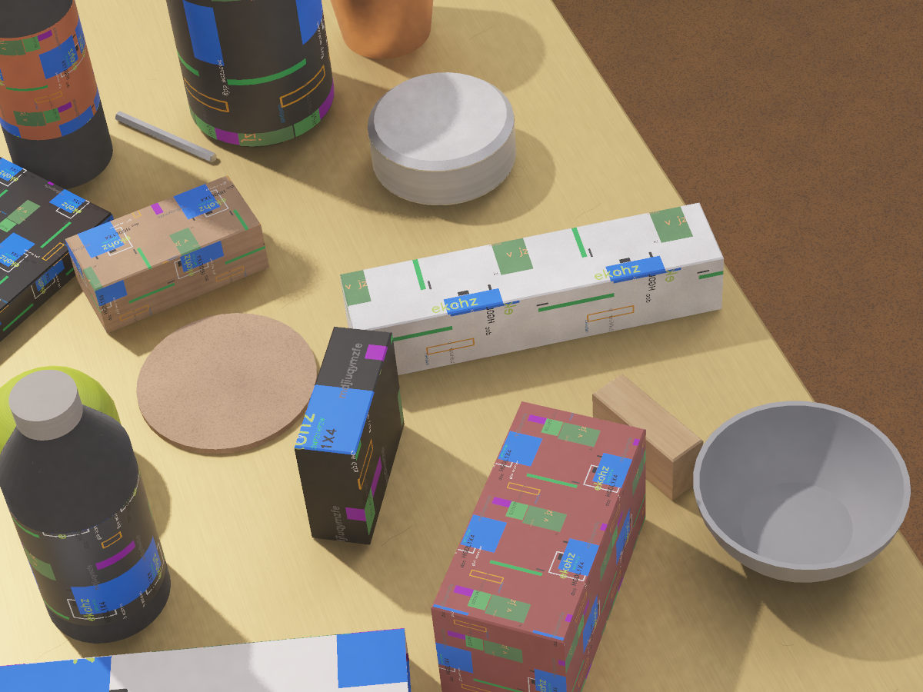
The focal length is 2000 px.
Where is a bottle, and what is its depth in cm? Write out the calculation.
Position in the image: (81, 513)
Opposite edges: (15, 525), (143, 486)
Span in pixels = √((143 − 15)² + (525 − 486)²) = 134 px
Physical span ≈ 6.0 cm
Depth = focal length × physical span / span in pixels = 2000 × 6.0 / 134 = 89.6 cm
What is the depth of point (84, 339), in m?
1.103
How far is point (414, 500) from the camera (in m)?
1.012
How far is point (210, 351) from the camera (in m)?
1.085
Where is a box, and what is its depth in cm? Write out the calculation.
Position in the image: (168, 253)
Opposite edges: (82, 287), (255, 216)
Span in pixels = √((255 − 82)² + (287 − 216)²) = 187 px
Physical span ≈ 10.3 cm
Depth = focal length × physical span / span in pixels = 2000 × 10.3 / 187 = 110.2 cm
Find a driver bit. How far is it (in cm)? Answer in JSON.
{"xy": [166, 137], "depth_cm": 120.4}
